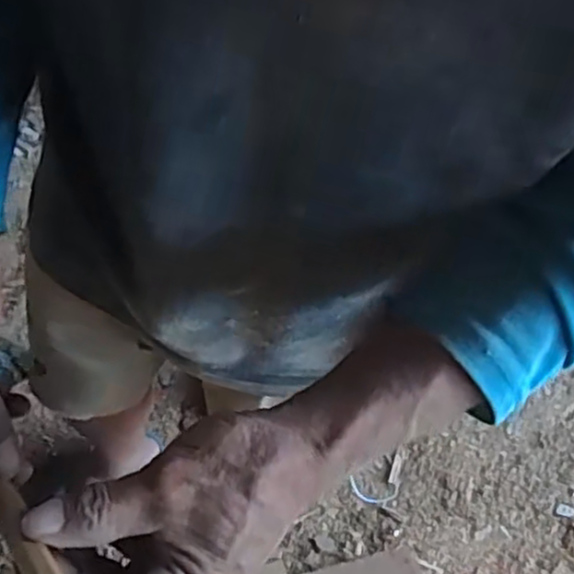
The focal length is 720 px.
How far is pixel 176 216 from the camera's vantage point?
1.175 feet

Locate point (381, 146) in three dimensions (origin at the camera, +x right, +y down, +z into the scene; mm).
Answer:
(36, -54, 296)

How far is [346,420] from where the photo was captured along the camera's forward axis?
0.316 metres

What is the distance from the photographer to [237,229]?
0.366 metres

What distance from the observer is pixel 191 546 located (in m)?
0.293

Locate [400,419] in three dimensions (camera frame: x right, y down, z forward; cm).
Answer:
(4.9, 5.9, 32.0)

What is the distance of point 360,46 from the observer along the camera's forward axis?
0.251 metres

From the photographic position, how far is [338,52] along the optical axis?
255 mm

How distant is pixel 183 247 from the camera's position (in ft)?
1.251

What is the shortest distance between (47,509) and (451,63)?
23.6cm

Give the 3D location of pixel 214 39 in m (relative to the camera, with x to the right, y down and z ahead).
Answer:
(-0.027, -0.086, 0.260)

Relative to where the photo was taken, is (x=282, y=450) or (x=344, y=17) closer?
(x=344, y=17)

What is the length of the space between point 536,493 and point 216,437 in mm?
1051

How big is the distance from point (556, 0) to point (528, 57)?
0.82 inches

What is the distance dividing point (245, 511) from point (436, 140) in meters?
0.167

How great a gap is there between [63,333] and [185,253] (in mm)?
307

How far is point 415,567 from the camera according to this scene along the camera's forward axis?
3.725 ft

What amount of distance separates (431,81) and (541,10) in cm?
4.3

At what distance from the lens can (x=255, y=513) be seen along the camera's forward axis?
0.980 feet
